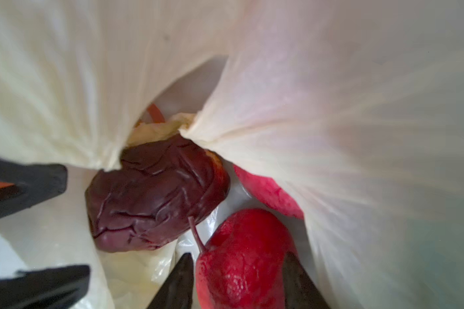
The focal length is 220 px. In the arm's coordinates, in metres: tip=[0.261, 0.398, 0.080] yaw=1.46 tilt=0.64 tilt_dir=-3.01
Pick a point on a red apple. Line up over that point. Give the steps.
Red apple: pixel (243, 280)
Going straight down, the gripper lands at: (247, 250)
Gap right in the image ≈ -0.002 m
Gap up in the image ≈ -0.012 m
Image right, in the arm's axes = (cos(yaw), sin(yaw)) = (cos(1.46), sin(1.46)) = (0.111, 0.994)
Image up, in the arm's axes = (-sin(yaw), cos(yaw)) = (-0.994, 0.111)
Move = gap right · image right + gap up · image up = -0.002 · (0.111, 0.994) + (-0.012) · (-0.994, 0.111) = (0.012, -0.003) m
New position = tip + move = (0.261, 0.398) + (0.012, -0.003) = (0.273, 0.395) m
Distance to move = √(0.012² + (-0.003)²) = 0.012 m
Lined up to begin with (within 0.02 m)? 0.012 < 0.02, so yes
